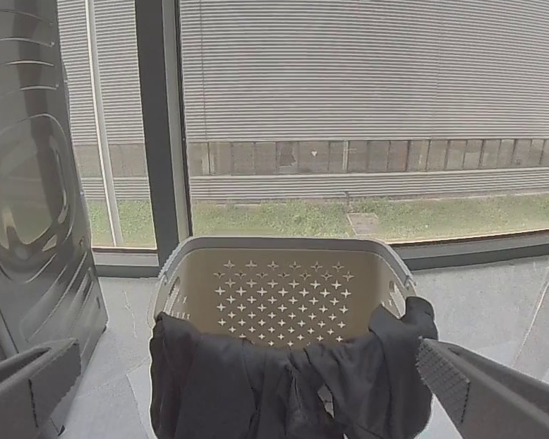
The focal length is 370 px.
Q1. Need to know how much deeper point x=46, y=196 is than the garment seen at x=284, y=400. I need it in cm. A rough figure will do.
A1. Looks like 15 centimeters.

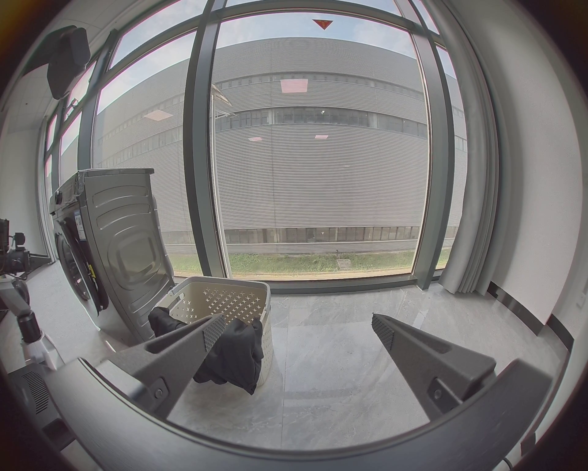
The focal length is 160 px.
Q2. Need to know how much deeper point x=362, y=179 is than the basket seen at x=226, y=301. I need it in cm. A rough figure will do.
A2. Looks like 26 centimeters.

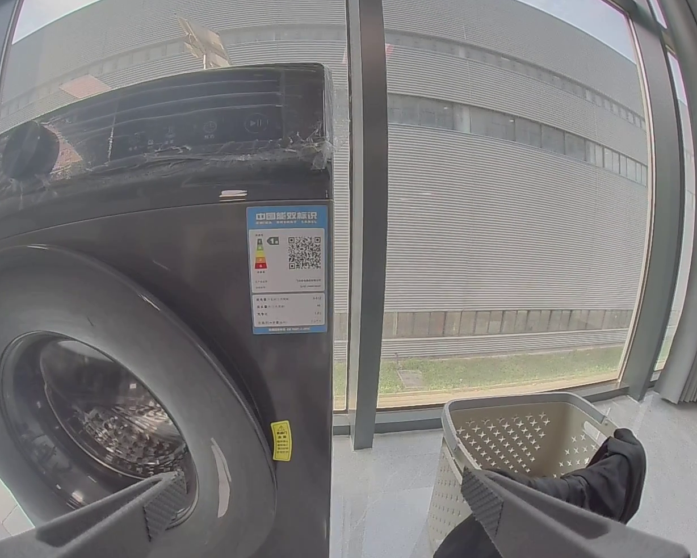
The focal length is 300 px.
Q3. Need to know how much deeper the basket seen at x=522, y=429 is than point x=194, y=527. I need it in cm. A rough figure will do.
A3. Looks like 35 centimeters.

